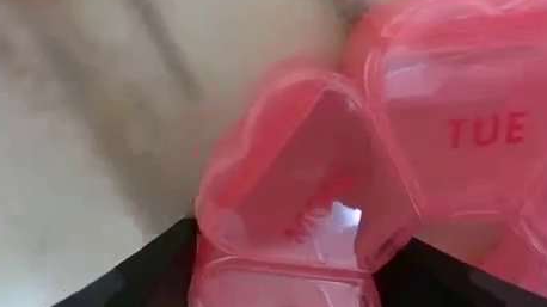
Looking at this photo, what's the depth of the point at <405, 277>? (Unit: mm) No need to be exact. Just the number.
=> 82
How far are the point at <430, 161> and the point at <128, 251> from each other? (Unit: mm) No need to be exact. Just the number.
=> 87
Please compute the straight-line distance between the point at <405, 277> and the point at <1, 247>. (Unit: mm) No need to be exact. Just the number.
=> 115
